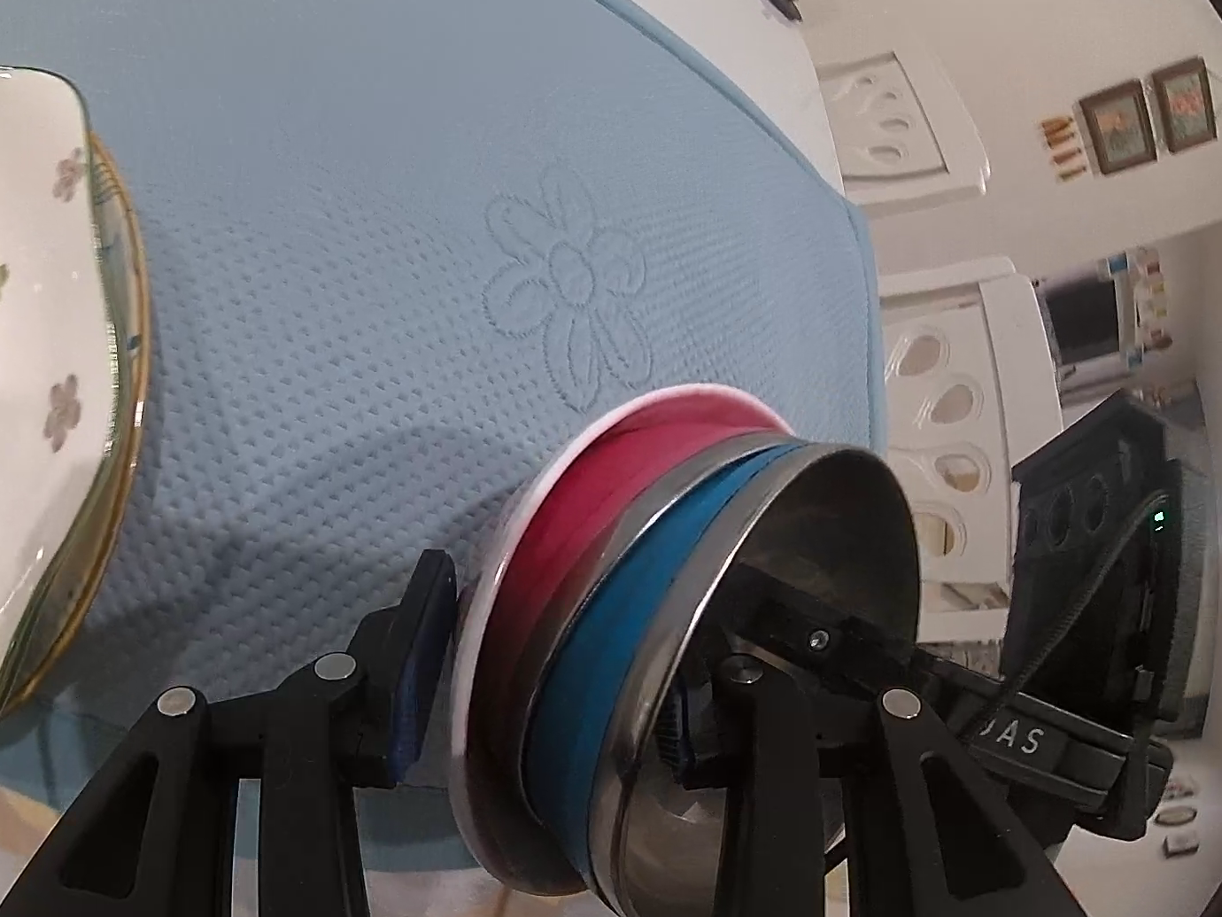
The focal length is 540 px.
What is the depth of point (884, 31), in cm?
59.4
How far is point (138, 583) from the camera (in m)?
0.117
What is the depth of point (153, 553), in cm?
12.2
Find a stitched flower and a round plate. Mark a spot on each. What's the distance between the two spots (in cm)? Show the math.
Stitched flower: pixel (570, 275), depth ≈ 22.2 cm
Round plate: pixel (482, 783), depth ≈ 9.9 cm
Difference in the image plane ≈ 14.3 cm
Depth difference = 22.2 − 9.9 = 12.3 cm
Distance = √(difference in the image plane² + depth difference²) = √(14.3² + 12.3²) = 18.9 cm
